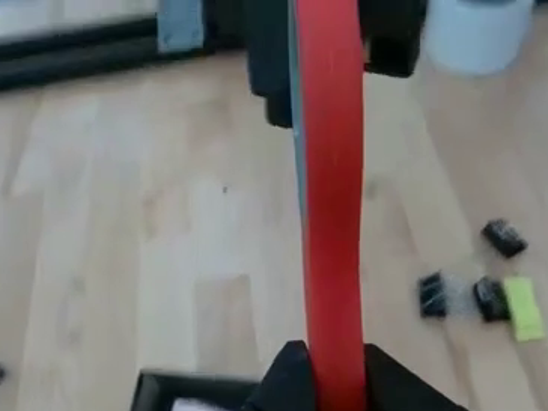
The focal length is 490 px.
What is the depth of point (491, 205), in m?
0.406
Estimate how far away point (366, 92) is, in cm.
48.0
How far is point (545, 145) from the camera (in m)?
0.431
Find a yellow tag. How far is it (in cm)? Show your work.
Location: (520, 291)
Edge pixels: (516, 277), (531, 339)
Span in pixels = √((531 − 516)² + (339 − 277)²) = 64 px
Actual span ≈ 4.7 cm
Distance from the camera = focal length × actual span / span in pixels = 490 × 4.7 / 64 = 36.0 cm
